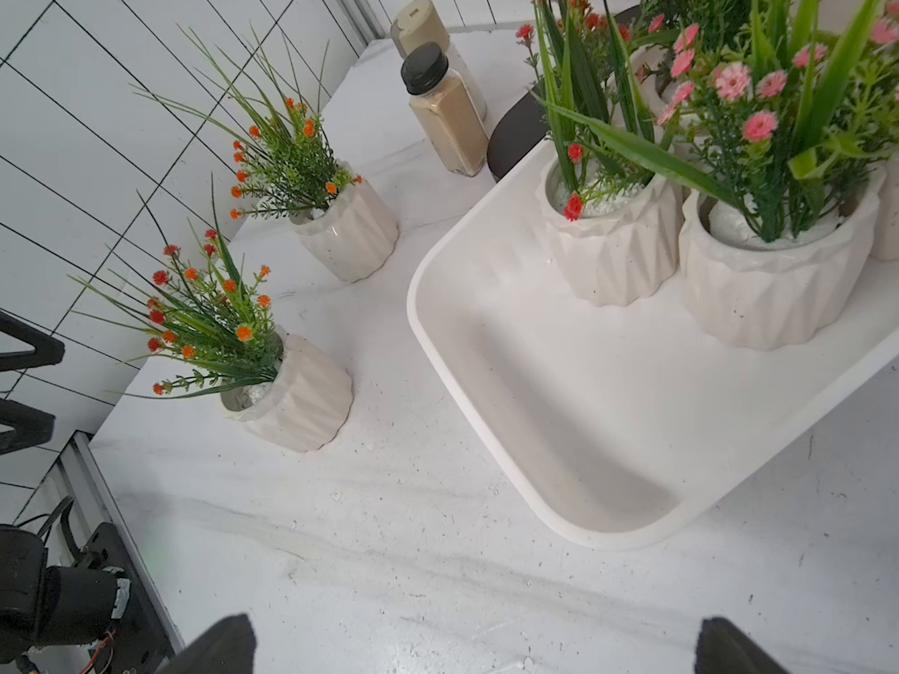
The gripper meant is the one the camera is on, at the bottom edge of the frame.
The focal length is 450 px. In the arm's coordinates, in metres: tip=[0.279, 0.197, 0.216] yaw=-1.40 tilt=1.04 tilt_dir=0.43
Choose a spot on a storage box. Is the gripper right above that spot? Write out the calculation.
Storage box: pixel (571, 413)
Where the gripper would land: (620, 654)
Error right in the image ≈ -0.012 m
Error up in the image ≈ 0.140 m
Image right, in the arm's axes = (cos(yaw), sin(yaw)) = (cos(-1.40), sin(-1.40)) = (0.170, -0.985)
Image up, in the arm's axes = (-sin(yaw), cos(yaw)) = (0.985, 0.170)
Move = error right × image right + error up × image up = -0.012 × (0.170, -0.985) + 0.140 × (0.985, 0.170) = (0.136, 0.036) m
Target = tip + move = (0.279, 0.197) + (0.136, 0.036) = (0.415, 0.233) m
Length of the move = √(0.136² + 0.036²) = 0.141 m
Lined up (within 0.02 m)? 0.141 ≥ 0.02, so no
